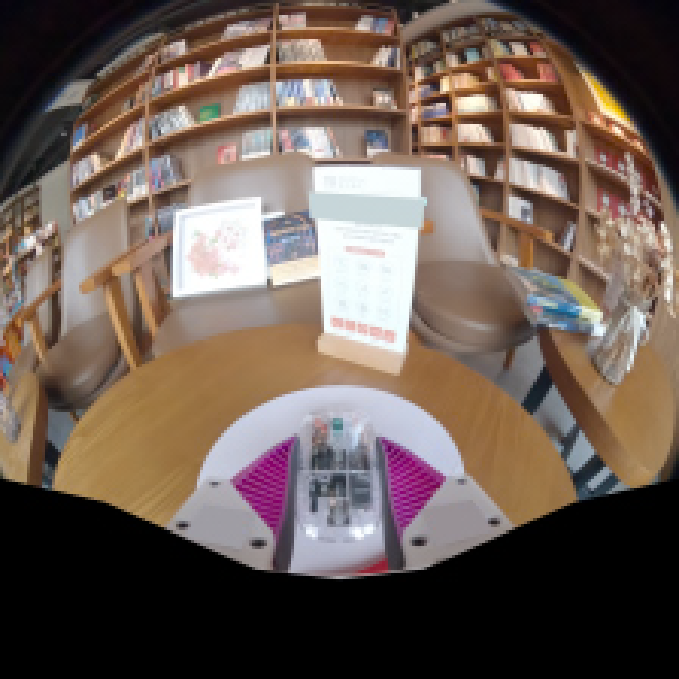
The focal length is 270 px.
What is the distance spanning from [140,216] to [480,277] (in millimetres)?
2242

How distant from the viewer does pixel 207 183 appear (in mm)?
700

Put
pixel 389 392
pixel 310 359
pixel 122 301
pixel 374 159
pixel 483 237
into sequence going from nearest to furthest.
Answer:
pixel 389 392 < pixel 310 359 < pixel 122 301 < pixel 374 159 < pixel 483 237

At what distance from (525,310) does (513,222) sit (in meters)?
0.69

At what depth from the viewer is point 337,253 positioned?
0.27 metres

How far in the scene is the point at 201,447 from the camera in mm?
222

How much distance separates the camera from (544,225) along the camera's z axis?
5.414 ft

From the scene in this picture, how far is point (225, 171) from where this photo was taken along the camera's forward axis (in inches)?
27.81

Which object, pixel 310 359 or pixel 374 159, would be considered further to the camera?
pixel 374 159

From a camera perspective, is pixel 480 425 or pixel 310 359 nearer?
pixel 480 425

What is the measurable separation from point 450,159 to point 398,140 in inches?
62.00

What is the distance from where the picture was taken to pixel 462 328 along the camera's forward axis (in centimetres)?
58.3

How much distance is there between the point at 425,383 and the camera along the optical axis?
29.0cm

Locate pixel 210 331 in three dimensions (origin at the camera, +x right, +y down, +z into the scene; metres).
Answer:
(-0.295, -0.015, 0.558)

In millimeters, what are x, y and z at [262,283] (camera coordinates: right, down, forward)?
(-225, -160, 740)

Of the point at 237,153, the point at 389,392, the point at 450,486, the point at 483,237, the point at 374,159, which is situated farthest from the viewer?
the point at 237,153

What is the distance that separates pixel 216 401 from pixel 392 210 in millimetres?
270

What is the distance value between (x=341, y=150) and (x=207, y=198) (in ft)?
4.45

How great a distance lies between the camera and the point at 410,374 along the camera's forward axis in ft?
1.00

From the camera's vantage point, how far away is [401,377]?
0.982 ft

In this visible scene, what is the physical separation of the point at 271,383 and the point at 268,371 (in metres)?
0.02

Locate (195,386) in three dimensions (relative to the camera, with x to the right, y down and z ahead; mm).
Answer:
(-178, 59, 290)

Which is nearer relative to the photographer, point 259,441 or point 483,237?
point 259,441
